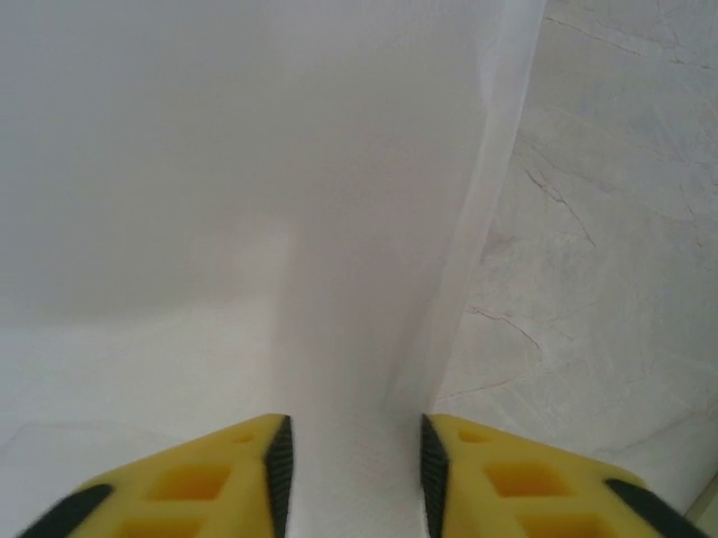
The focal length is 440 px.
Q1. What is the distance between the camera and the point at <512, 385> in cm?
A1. 20.9

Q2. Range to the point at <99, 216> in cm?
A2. 15.7

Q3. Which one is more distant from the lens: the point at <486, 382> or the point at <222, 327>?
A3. point at <486, 382>

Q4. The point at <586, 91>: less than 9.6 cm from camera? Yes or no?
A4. No.

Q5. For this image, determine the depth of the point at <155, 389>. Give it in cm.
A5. 17.3

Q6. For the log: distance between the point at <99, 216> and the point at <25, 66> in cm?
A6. 5.2

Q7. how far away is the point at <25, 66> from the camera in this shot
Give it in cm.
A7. 14.3

